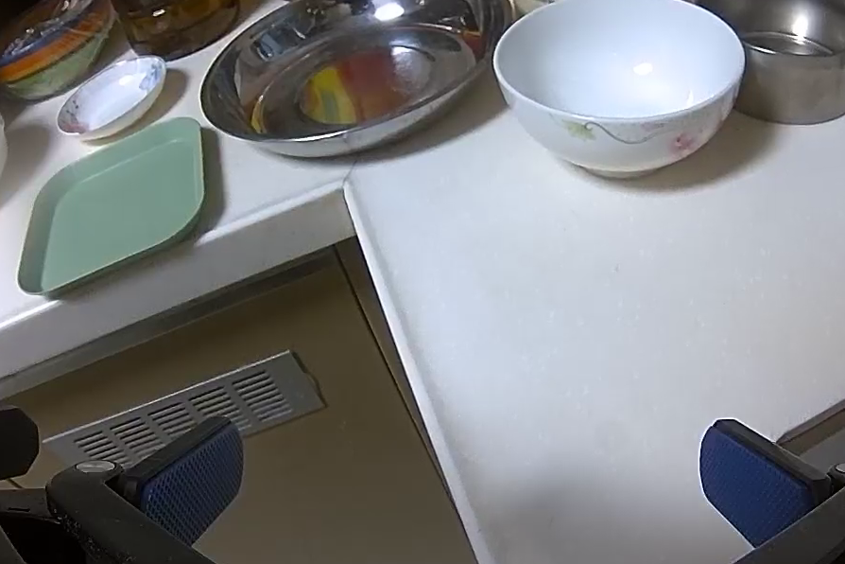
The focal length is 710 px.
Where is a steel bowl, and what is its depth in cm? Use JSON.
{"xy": [365, 60], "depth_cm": 49.9}
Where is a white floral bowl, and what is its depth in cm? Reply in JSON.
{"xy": [622, 85], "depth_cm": 37.9}
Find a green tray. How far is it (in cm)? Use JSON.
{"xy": [129, 201], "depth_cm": 44.6}
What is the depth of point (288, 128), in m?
0.45
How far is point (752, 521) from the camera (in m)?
0.10
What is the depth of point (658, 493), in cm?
24.7
